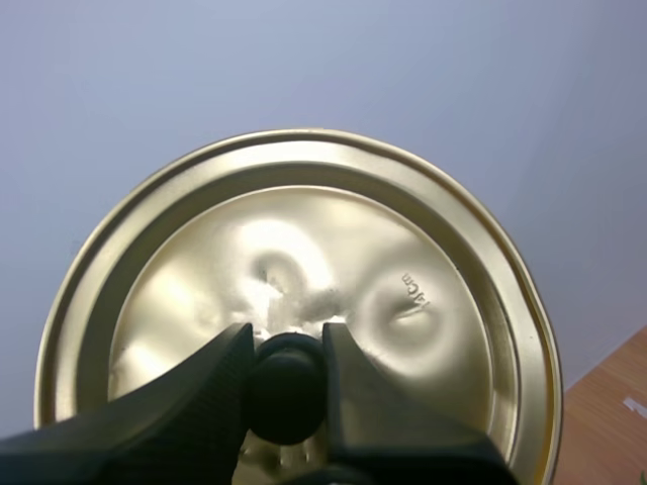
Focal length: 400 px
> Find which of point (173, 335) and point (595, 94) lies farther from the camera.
Probably point (595, 94).
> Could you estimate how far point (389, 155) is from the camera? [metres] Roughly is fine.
It's about 0.15 metres away.
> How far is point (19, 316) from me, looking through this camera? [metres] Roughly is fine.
About 0.31 metres.
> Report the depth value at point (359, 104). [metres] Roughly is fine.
The depth is 0.36 metres.
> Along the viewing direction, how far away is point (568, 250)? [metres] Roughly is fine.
Roughly 0.48 metres.
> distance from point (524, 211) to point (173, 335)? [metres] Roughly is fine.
Looks like 0.41 metres.
